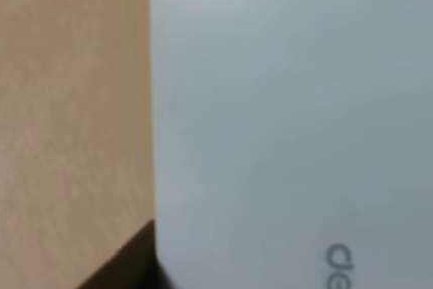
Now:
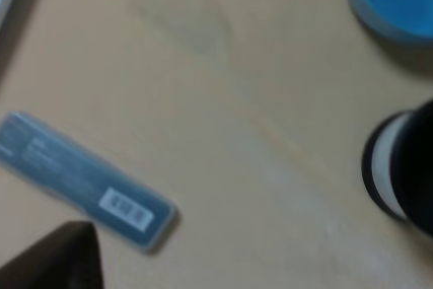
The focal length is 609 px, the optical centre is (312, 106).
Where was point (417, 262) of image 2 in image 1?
out of view
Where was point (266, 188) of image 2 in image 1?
out of view
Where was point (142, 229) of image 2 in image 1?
out of view
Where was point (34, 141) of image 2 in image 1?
out of view
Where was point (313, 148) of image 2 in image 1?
out of view
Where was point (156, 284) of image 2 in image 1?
out of view
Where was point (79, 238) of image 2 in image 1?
on the gripper
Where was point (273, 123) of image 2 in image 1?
out of view
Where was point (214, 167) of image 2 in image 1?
out of view
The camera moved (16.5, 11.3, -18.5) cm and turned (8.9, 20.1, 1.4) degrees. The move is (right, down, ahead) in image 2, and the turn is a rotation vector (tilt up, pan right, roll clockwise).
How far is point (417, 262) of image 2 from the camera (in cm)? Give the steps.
In image 1: out of view, so can't triangulate
Depth by eye ≈ 43.1 cm
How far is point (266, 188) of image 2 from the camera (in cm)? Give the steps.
In image 1: out of view, so can't triangulate
Depth by eye ≈ 42.0 cm
